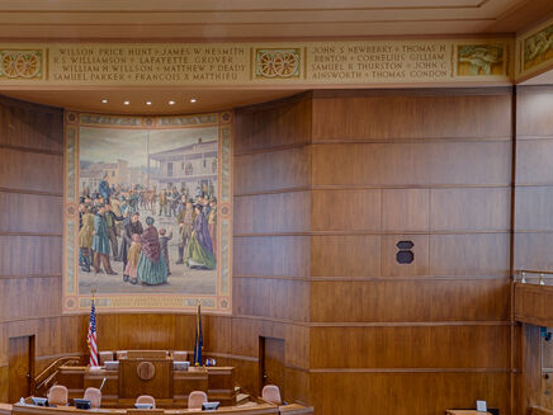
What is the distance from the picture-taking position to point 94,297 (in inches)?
578

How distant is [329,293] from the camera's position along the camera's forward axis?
13.5m

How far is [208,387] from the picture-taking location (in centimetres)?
1365

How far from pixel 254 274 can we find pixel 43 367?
5.31 metres

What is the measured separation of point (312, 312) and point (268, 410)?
247 centimetres

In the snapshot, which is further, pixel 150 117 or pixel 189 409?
pixel 150 117

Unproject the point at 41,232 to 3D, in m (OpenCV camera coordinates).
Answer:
(-5.35, 0.55, 13.96)

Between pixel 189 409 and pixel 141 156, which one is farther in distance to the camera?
pixel 141 156

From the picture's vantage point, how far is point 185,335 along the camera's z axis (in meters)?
15.1

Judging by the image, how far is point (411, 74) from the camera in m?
13.8

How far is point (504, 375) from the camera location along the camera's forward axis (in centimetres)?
1407

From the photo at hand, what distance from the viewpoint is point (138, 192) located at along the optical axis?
15.3 m

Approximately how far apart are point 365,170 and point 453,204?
6.22ft

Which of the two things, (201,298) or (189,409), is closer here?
(189,409)

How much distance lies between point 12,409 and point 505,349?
9.95 metres

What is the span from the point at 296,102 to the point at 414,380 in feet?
20.5

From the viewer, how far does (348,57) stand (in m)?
13.6

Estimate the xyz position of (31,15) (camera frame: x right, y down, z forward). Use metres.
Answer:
(-4.44, -3.48, 11.37)

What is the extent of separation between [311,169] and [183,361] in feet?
17.2

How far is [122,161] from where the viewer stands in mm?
15257

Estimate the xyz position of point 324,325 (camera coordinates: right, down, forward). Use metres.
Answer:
(0.91, 2.42, 13.37)
